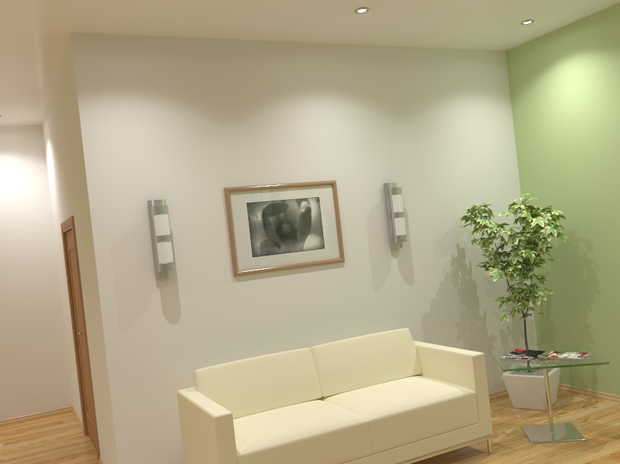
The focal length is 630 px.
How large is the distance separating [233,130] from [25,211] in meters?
3.51

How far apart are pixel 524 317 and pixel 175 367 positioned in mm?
3082

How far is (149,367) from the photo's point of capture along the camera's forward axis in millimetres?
4537

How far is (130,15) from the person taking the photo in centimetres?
424

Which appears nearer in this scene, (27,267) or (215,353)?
(215,353)

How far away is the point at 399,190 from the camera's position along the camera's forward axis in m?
5.44

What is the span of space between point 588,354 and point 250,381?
99.3 inches

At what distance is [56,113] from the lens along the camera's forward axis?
5772 millimetres

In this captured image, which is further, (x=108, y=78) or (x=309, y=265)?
(x=309, y=265)

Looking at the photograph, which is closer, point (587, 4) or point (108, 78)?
point (108, 78)

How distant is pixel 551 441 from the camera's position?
4678 millimetres

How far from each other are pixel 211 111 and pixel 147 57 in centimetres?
61

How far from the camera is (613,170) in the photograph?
5.32 meters

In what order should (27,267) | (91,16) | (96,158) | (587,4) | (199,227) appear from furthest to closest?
(27,267)
(587,4)
(199,227)
(96,158)
(91,16)

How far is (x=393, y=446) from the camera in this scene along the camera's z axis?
13.8 feet

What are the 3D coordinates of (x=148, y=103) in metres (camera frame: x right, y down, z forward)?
(-1.20, -0.95, 4.64)

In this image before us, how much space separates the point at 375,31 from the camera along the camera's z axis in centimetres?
517

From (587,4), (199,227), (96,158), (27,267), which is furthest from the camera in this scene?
(27,267)

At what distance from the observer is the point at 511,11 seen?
16.6ft

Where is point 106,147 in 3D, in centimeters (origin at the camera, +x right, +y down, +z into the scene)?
(-146, -61, 449)

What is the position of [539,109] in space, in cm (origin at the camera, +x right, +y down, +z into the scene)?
(217, -116, 596)

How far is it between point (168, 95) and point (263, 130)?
79cm

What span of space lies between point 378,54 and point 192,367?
3.13 meters
